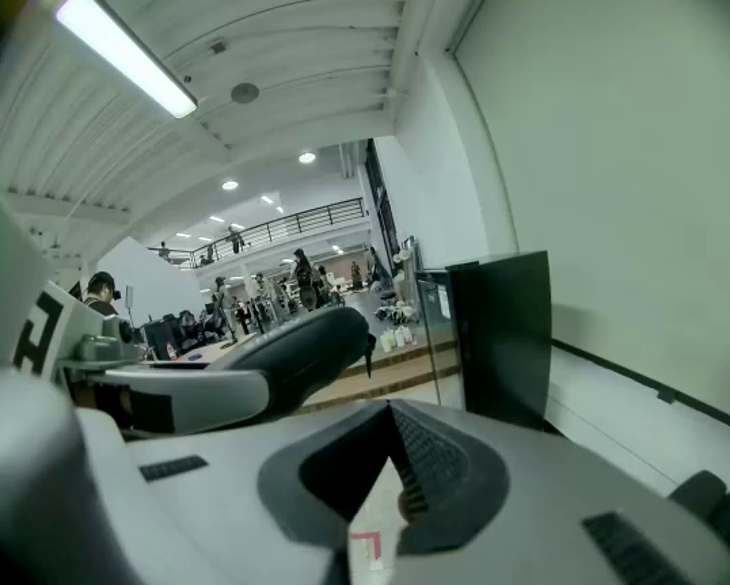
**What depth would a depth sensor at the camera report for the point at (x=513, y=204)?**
Around 101.1 cm.

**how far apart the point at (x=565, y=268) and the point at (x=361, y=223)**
Around 678.7 cm.

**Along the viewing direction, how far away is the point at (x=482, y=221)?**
Around 109.0 cm.

